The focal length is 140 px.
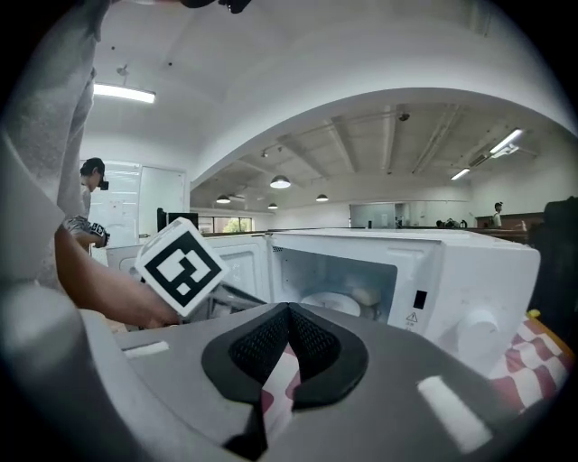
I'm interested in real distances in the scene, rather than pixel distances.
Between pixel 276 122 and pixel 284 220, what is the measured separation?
4.364 m

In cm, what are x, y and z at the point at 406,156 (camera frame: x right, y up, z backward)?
(375.1, 244.5, -324.5)

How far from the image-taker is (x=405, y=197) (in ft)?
12.696

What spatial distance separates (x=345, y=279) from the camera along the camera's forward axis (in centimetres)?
46.1

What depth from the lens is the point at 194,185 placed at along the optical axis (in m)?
2.760

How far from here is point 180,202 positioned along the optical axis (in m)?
2.408

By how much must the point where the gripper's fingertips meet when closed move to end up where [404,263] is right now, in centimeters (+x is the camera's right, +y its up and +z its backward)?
(13.9, 1.8, -2.2)

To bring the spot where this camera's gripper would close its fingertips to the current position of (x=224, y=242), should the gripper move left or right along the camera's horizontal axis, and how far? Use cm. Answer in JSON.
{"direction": "left", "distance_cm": 13.7}

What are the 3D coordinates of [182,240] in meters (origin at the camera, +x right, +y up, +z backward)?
(-0.099, -0.007, -0.108)

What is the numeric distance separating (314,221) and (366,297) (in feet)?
16.847

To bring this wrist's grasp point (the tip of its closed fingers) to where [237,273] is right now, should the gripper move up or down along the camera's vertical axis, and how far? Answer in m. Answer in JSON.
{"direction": "down", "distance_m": 0.047}

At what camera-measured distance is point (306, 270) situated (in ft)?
1.489

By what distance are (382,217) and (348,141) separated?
292.3 cm

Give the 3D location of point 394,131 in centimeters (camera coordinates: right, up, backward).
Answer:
(258.0, 251.1, -241.9)

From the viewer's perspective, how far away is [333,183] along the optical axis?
5.099m

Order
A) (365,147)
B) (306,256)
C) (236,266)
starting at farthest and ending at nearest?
(365,147) > (306,256) > (236,266)

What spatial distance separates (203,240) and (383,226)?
5531 mm

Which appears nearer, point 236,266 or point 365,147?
point 236,266

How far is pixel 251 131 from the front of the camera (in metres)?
1.507

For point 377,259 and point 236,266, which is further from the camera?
point 236,266

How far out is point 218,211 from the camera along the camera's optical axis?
4.688 metres

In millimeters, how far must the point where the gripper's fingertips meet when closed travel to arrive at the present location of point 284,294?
300

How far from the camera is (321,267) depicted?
19.96 inches

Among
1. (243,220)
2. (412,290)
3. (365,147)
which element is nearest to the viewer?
(412,290)

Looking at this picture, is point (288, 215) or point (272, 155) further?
point (288, 215)

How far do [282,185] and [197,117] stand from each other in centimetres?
259.6

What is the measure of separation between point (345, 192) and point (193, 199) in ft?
18.115
